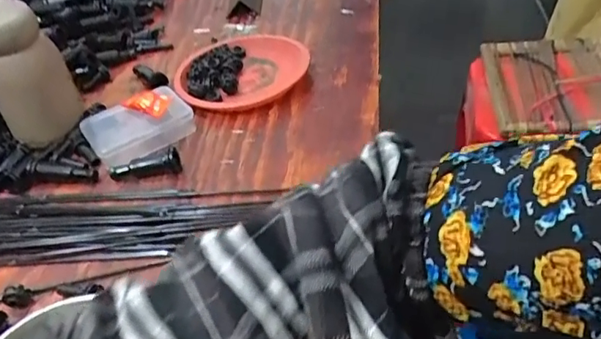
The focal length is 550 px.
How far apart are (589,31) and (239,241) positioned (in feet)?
5.055

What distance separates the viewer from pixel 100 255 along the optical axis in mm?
454

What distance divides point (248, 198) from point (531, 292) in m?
0.304

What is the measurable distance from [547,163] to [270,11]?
2.063 feet

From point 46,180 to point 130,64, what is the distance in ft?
0.743

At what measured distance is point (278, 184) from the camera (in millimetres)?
498

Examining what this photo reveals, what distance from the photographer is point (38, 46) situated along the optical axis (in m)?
0.547

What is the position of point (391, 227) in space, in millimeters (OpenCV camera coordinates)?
(40, 26, 242)

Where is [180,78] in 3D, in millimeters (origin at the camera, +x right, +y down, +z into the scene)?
(-138, -105, 632)

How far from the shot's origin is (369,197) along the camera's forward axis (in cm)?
24.2

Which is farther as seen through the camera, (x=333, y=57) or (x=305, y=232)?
(x=333, y=57)

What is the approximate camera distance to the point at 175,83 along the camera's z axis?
2.045 feet

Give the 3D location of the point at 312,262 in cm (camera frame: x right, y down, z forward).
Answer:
(0.5, 3.9, 23.0)

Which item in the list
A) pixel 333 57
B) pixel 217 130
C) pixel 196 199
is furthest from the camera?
pixel 333 57

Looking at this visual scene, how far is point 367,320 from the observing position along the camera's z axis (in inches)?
9.13

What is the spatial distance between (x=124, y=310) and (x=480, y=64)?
984 millimetres

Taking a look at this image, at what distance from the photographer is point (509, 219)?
0.697 ft

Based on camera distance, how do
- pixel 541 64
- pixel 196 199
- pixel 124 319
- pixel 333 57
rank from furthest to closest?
pixel 541 64 → pixel 333 57 → pixel 196 199 → pixel 124 319

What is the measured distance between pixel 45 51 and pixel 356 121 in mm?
324

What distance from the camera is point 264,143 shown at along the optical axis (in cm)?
54.9

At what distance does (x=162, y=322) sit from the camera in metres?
0.236

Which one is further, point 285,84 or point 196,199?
point 285,84
